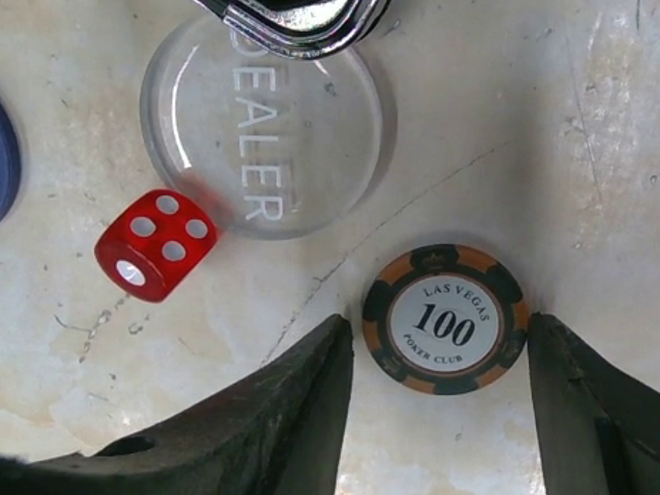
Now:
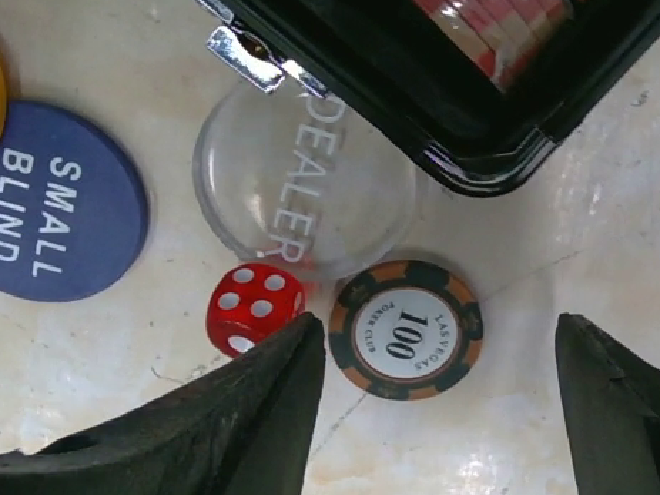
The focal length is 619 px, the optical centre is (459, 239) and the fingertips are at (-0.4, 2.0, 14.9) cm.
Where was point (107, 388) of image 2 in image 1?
[15, 342]
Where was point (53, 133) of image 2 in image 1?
out of view
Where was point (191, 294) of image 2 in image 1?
[80, 232]
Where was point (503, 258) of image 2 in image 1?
[411, 164]
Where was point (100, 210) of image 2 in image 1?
out of view
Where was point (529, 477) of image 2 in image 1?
[485, 419]
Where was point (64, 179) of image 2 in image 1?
out of view
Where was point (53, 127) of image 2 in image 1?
out of view
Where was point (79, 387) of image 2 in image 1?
out of view
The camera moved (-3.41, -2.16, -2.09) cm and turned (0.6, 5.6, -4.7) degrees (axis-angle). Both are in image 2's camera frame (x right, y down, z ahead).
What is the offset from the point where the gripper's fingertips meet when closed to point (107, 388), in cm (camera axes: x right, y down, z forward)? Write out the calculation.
Same point in image 1: (15, 342)
Lens distortion: small
Corrected for the turn = (15, 342) rotated by (-0.6, -5.6, 4.7) degrees = (-93, 315)
Disparity in x = -93 − 107 = -200 px
Pixels from centre = -93 − 459 = -552 px
Depth = (focal length × move right − pixels from centre × move ahead) / disparity = (619 × (-3.41) − (-552) × (-2.09)) / (-200) = (-2110.79 − 1153.68) / (-200) = -3264.47 / (-200) = 16.3 cm
Right of the camera ≈ -9.4 cm
Down from the camera ≈ 4.0 cm
From the fingertips = (right, down, depth) − fingertips = (-9.4, 4.0, 16.3) − (-0.4, 2.0, 14.9) = (-9.0, 2.0, 1.4) cm
Would closing now pinch that exact spot? no
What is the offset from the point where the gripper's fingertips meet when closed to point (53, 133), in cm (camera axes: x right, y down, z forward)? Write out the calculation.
Same point in image 1: out of view, so can't triangulate
Depth ≈ 13.4 cm
Right of the camera = (x − centre x) × depth / focal length = (53 − 459) × 13.4 / 619 = -8.8 cm
Down from the camera = (y − centre y) × depth / focal length = (133 − 239) × 13.4 / 619 = -2.3 cm
From the fingertips = (right, down, depth) − fingertips = (-8.8, -2.3, 13.4) − (-0.4, 2.0, 14.9) = (-8.4, -4.3, -1.5) cm
Would closing now pinch that exact spot? no
